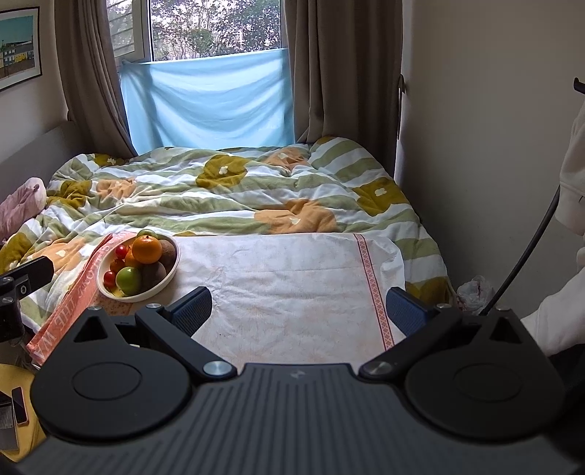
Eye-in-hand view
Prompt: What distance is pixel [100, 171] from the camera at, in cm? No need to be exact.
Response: approx. 125 cm

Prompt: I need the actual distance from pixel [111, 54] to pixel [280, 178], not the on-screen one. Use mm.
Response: approx. 1404 mm

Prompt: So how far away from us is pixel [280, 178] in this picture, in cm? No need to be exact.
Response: approx. 111 cm

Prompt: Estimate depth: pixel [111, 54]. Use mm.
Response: approx. 1159 mm

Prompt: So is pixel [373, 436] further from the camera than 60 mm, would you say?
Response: no

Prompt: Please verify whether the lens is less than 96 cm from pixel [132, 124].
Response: no

